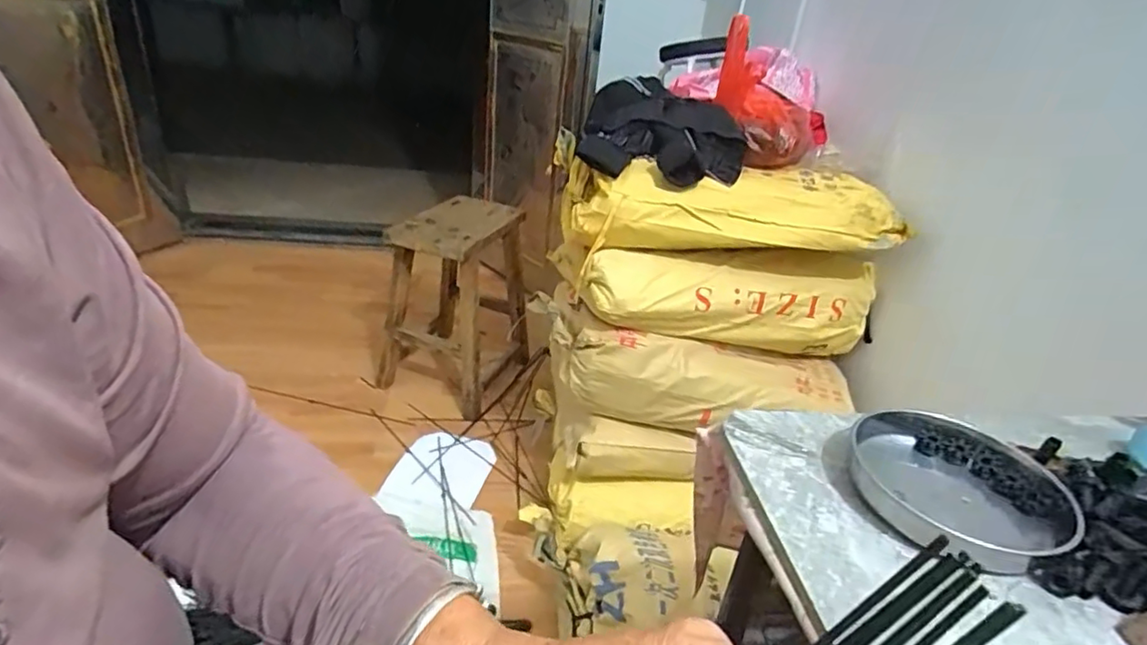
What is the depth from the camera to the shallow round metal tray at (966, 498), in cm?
42.8
